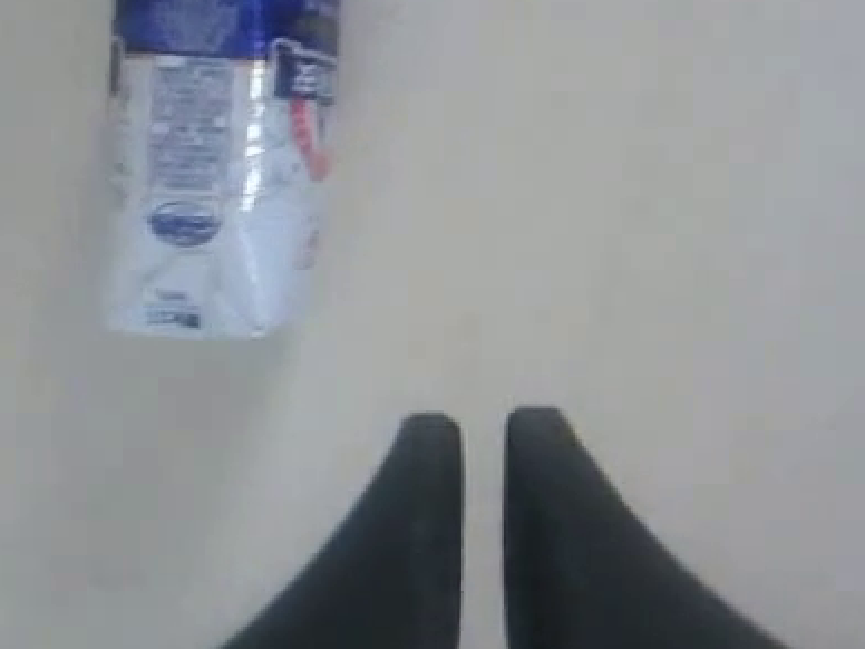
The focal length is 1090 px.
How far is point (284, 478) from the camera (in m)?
0.314
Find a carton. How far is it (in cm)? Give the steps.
Pixel: (215, 108)
Edge pixels: (109, 108), (328, 116)
Span in pixels = sqrt((328 - 109)^2 + (116 - 108)^2) = 219 px
Actual span: about 5.0 cm
Depth = focal length * actual span / span in pixels = 1090 * 5.0 / 219 = 24.9 cm
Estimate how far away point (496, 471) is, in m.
0.313
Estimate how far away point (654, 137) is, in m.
0.298
